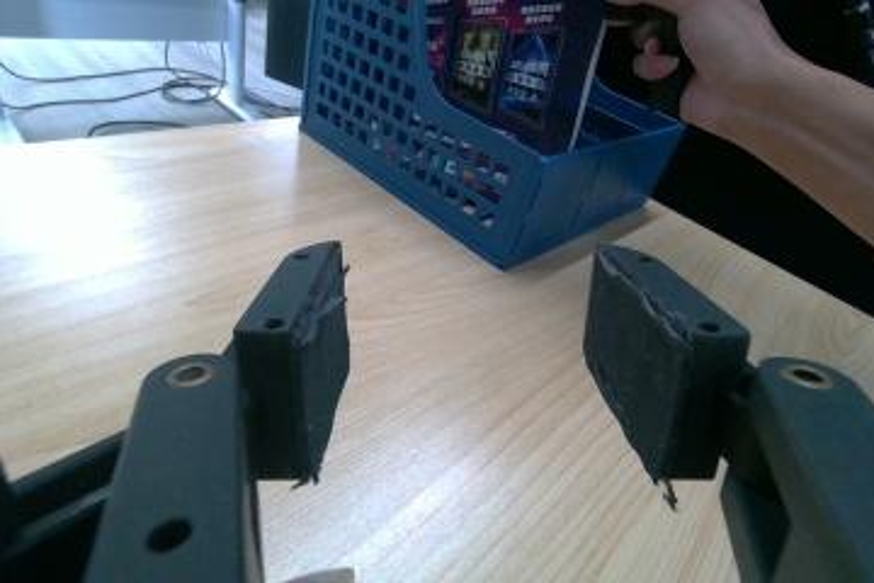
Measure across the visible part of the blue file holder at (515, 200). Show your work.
Actual span ~ 32.3 cm
Edge pixels: (310, 60), (627, 213)
Span in pixels = sqrt((627 - 310)**2 + (213 - 60)**2) = 352 px
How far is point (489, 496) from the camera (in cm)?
23.4
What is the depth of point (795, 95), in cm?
28.9
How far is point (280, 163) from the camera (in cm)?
43.7
